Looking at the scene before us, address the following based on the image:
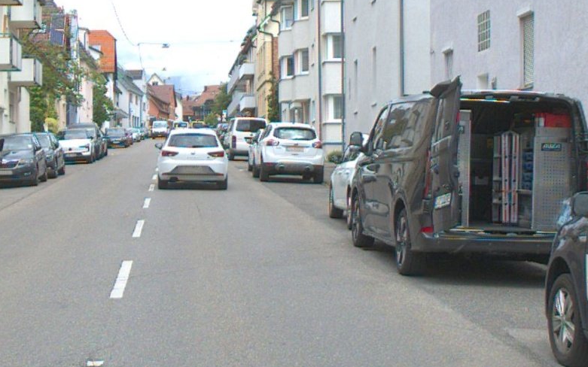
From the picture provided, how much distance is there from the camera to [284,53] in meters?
71.7

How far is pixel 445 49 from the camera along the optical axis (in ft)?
99.0

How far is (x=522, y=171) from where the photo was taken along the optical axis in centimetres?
1381

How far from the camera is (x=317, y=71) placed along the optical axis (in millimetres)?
60856

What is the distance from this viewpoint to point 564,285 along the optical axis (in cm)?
885

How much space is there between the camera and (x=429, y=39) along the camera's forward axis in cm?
3704

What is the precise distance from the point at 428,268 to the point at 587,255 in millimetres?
5210

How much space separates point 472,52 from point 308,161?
28.2ft

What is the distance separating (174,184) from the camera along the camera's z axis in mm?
31515

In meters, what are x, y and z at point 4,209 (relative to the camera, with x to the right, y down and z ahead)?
(-5.89, 0.52, 24.45)

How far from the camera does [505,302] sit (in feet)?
38.0

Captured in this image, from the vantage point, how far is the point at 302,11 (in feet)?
209

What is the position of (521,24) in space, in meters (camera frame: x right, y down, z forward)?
(4.37, -2.94, 23.80)

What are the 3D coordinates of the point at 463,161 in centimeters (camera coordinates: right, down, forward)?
(180, -23, 1318)
